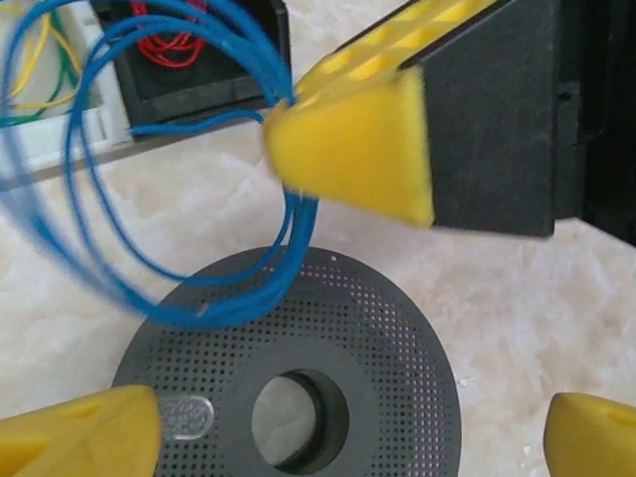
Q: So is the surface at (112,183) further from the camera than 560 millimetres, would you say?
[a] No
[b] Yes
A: [a]
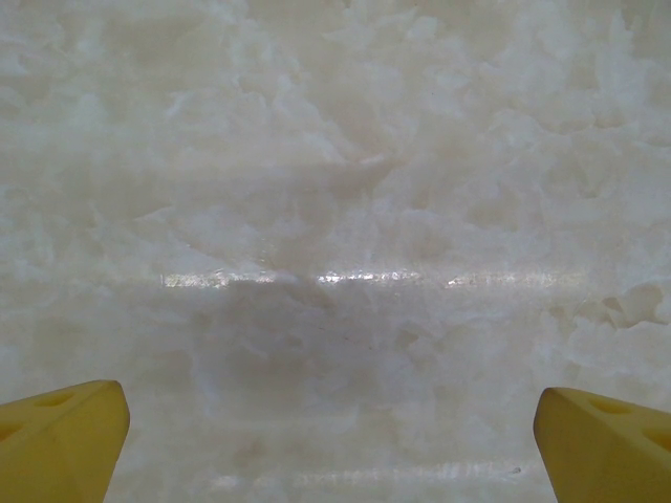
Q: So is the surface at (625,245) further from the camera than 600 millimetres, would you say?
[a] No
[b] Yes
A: [a]
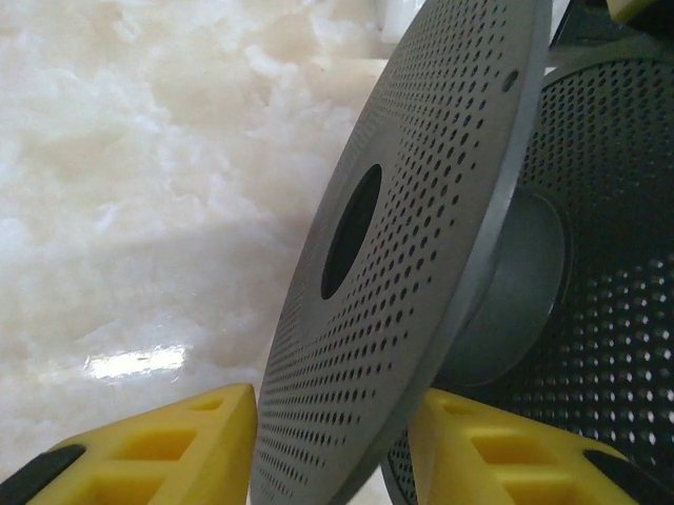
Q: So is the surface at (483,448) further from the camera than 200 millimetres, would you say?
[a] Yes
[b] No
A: [b]
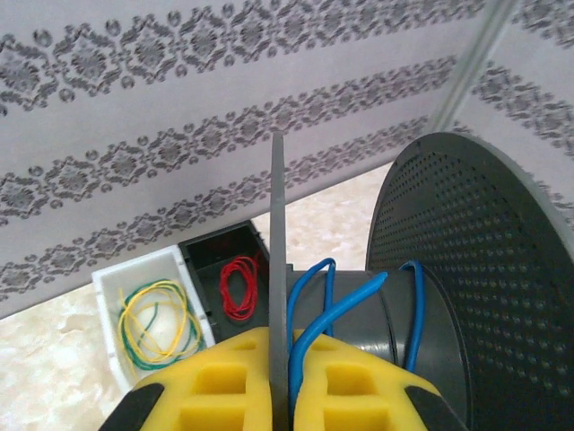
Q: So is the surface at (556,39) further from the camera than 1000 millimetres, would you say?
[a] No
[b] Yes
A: [a]
